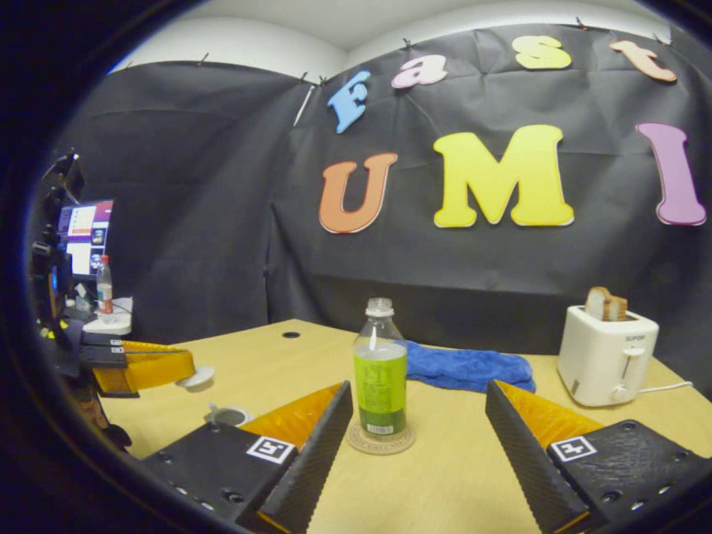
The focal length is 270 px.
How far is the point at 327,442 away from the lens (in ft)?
0.300

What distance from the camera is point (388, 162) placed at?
0.806m

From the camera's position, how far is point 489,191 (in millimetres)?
566

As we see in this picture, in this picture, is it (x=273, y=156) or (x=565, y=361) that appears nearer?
(x=565, y=361)

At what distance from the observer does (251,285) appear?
43.74 inches

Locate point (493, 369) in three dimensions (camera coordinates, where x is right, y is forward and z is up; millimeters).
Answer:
(233, 397, -202)

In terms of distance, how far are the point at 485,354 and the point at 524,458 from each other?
18.21 inches

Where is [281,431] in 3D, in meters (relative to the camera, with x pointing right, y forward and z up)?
(-0.034, 0.087, -0.072)

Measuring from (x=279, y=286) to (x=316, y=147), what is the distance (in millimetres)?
694

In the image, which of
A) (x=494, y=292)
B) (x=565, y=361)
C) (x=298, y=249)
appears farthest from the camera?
(x=298, y=249)

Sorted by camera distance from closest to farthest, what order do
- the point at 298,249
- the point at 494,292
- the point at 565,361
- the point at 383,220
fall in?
the point at 565,361
the point at 494,292
the point at 383,220
the point at 298,249

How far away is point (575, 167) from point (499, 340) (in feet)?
1.591

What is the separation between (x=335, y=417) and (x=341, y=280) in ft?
2.480

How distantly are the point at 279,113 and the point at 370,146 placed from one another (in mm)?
774

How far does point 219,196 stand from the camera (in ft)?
3.531

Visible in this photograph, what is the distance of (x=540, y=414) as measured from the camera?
0.258 feet

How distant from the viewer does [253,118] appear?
3.766 ft

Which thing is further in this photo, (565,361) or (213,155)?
(213,155)

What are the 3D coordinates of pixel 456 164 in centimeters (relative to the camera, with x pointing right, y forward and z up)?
(24.8, 63.7, 31.2)

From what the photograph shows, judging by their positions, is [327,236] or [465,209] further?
[327,236]

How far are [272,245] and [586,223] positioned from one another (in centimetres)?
108.6

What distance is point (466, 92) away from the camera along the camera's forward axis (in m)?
0.627

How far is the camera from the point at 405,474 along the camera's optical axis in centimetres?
19.3
